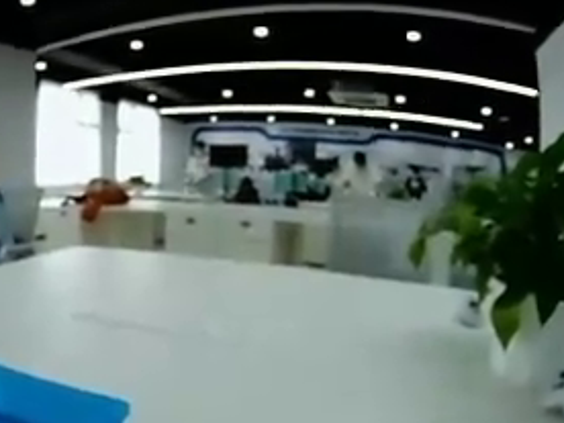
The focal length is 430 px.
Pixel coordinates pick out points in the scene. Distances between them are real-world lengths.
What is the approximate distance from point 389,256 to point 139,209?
2024 millimetres

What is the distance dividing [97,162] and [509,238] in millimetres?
5716

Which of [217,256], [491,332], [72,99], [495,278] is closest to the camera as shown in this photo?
[495,278]

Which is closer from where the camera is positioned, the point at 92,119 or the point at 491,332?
the point at 491,332

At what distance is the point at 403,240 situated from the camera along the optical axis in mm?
1795

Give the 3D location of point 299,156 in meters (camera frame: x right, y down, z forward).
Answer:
(0.230, -0.690, 5.409)

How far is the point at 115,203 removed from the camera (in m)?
3.220

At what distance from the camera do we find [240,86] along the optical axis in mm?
5568

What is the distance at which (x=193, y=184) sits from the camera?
5.598 m

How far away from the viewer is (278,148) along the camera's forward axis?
5457 mm

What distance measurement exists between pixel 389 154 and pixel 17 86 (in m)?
4.193

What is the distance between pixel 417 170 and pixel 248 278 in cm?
458.1

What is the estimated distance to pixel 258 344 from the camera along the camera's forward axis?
0.592 meters

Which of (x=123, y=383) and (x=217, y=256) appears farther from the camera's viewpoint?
(x=217, y=256)

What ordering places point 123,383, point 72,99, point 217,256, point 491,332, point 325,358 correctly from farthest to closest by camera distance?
point 72,99, point 217,256, point 491,332, point 325,358, point 123,383

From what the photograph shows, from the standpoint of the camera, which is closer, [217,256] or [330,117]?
[217,256]

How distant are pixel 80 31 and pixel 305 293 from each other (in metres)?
4.033

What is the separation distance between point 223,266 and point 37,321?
0.575m

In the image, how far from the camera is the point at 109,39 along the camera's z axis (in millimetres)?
4255

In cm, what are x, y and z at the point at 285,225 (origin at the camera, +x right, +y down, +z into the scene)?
(2.2, 9.8, 299.9)

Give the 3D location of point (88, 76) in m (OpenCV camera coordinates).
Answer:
(-2.318, -1.796, 4.908)

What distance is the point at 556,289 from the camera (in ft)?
1.394

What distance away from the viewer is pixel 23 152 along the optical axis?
368.1 centimetres
